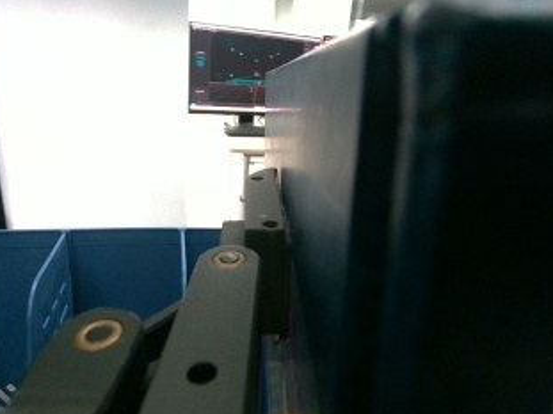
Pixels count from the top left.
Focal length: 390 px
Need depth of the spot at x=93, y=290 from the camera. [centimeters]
It's roughly 28.8 centimeters from the lens.
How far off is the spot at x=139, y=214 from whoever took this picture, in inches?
Looks like 66.1 inches.
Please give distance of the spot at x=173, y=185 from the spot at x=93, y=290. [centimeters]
Estimated: 147.3 centimeters.
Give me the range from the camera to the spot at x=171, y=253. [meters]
0.292 meters or so.
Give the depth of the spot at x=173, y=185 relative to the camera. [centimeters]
About 171.5 centimeters from the camera.
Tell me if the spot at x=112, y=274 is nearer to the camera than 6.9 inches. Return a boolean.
False
